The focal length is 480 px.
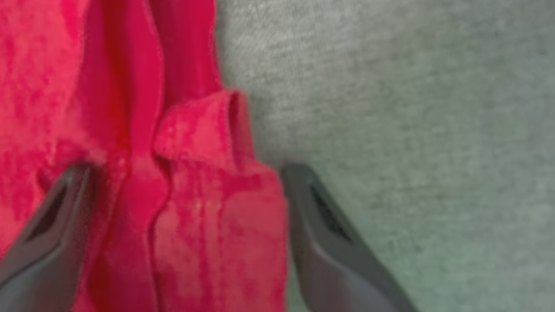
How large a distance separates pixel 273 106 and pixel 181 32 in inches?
0.94

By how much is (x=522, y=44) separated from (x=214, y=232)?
0.07 meters

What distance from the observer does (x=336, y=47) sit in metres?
0.10

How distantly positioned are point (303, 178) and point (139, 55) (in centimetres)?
4.1

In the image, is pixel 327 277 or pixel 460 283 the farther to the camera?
pixel 460 283

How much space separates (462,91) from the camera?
97 mm

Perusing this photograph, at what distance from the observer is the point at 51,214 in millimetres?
84

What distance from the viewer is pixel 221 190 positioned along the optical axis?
3.71 inches

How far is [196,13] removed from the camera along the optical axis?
9.4 cm

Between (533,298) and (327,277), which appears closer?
(327,277)

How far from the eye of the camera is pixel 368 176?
0.329ft

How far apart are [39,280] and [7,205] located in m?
0.04

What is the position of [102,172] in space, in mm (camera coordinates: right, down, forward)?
(-37, 4, 95)

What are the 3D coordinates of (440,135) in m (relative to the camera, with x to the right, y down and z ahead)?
(0.030, -0.004, 0.098)

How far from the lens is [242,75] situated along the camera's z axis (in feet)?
0.32

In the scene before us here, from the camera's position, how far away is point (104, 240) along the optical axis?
9.5cm

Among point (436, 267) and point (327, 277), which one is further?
point (436, 267)

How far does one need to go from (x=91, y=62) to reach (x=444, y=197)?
0.07 metres

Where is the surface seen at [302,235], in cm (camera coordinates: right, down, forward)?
(0.4, 1.4, 8.9)

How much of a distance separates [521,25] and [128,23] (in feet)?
0.24

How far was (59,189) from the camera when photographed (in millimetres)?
88
